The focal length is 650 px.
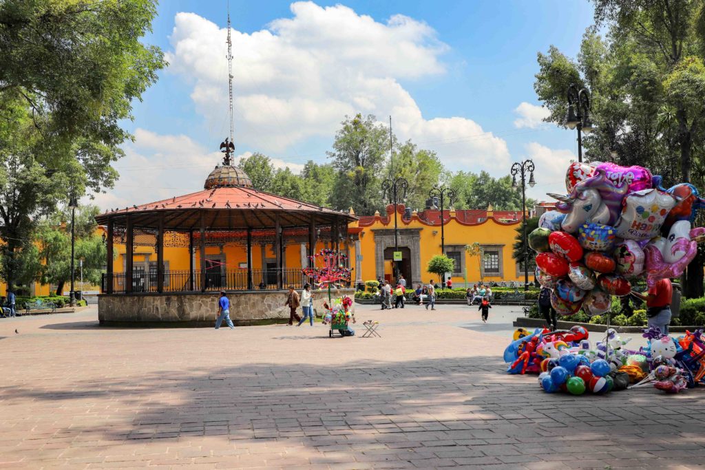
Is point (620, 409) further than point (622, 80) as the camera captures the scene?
No

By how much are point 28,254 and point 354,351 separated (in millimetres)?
34640

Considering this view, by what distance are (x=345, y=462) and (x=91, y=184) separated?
1580 inches

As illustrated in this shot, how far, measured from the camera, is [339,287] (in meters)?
27.0

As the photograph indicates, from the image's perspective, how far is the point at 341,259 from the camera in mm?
27062

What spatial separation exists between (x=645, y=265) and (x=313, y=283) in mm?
18392

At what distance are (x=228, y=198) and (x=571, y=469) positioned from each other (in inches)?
875

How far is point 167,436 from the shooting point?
20.7 ft

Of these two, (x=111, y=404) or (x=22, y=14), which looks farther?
(x=22, y=14)

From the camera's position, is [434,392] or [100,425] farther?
[434,392]

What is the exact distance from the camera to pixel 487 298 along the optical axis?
2272cm

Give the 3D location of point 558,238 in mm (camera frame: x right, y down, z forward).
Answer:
(2650, 44, 8312)

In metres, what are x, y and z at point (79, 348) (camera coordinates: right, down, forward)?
(-6.64, 2.76, 15.74)

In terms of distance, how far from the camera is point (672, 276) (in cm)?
820

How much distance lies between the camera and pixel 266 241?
33.2m

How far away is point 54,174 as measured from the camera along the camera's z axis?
126 feet

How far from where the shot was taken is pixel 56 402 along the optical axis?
8211 millimetres

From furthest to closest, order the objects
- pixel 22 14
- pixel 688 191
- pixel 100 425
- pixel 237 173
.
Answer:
pixel 237 173
pixel 22 14
pixel 688 191
pixel 100 425

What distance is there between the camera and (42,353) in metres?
14.8

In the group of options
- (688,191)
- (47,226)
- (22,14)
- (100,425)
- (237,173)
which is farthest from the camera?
(47,226)

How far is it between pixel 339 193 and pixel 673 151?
133ft

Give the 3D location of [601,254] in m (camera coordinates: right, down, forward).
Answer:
(3.14, 0.24, 8.16)

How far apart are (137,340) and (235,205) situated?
782 centimetres
